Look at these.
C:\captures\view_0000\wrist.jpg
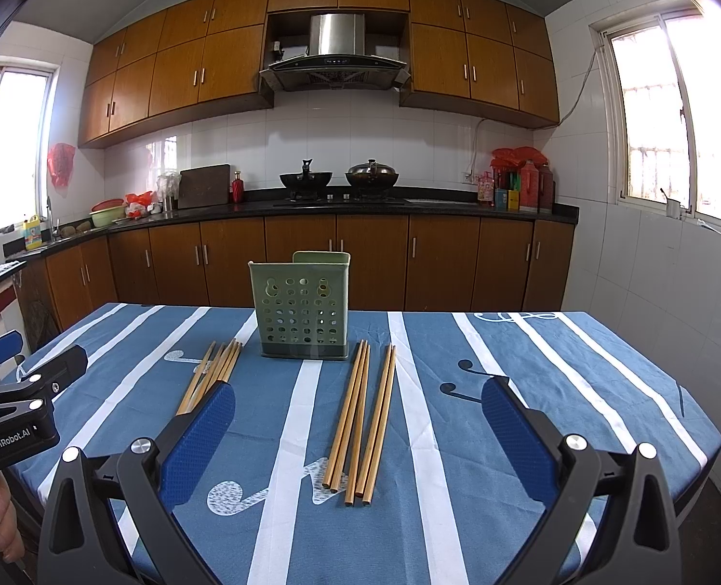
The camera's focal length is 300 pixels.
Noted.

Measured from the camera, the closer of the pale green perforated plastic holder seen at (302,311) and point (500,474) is point (500,474).
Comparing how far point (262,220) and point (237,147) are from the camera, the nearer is point (262,220).
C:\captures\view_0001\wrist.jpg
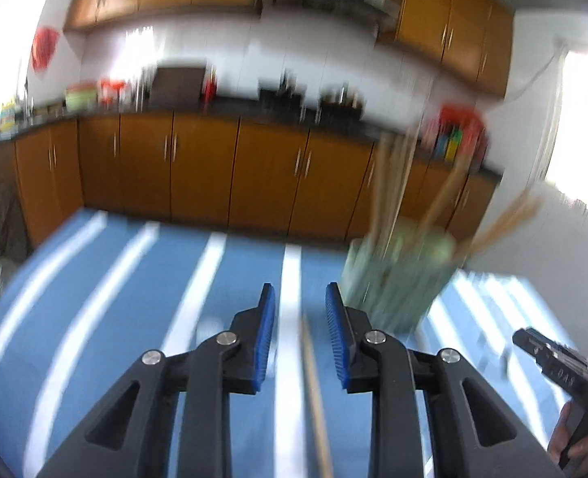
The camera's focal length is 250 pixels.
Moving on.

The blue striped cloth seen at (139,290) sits 29.7 cm from the camera.
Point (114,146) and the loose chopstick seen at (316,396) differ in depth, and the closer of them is the loose chopstick seen at (316,396).
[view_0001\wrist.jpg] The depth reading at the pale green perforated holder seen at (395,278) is 24.8 cm.
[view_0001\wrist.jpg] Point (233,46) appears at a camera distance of 137.3 cm.
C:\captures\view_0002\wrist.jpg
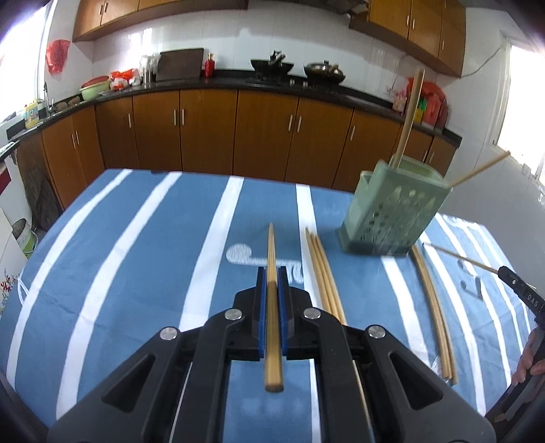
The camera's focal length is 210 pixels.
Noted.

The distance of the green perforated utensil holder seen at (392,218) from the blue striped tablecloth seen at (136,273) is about 33.6 cm.
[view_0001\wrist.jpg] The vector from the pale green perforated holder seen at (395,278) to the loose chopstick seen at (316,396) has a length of 15.5 cm.
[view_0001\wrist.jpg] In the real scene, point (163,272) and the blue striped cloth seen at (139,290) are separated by 5.2 cm, point to point.
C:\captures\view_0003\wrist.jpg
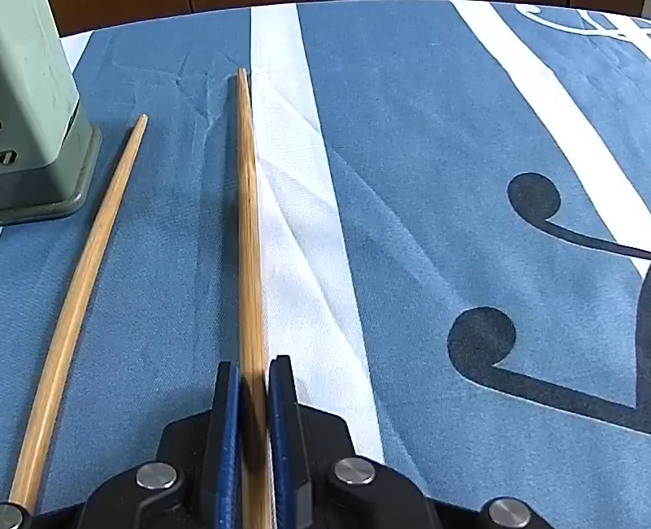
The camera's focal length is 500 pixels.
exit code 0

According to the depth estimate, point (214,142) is 19.7 cm from the camera.
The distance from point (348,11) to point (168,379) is 24.4 cm.
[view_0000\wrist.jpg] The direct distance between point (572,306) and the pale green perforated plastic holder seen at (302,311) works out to 195.0 cm.
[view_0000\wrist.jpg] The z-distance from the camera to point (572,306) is 163.3 cm.
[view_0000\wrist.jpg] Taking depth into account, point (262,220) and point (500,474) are 150.2 cm apart.
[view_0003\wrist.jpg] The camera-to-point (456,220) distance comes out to 17.0 cm.
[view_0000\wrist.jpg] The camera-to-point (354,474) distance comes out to 23.0 cm.
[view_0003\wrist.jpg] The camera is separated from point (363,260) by 15.9 cm.
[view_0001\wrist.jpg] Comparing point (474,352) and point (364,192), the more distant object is point (364,192).
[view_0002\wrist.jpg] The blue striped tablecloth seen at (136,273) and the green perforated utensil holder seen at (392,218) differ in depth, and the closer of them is the blue striped tablecloth.
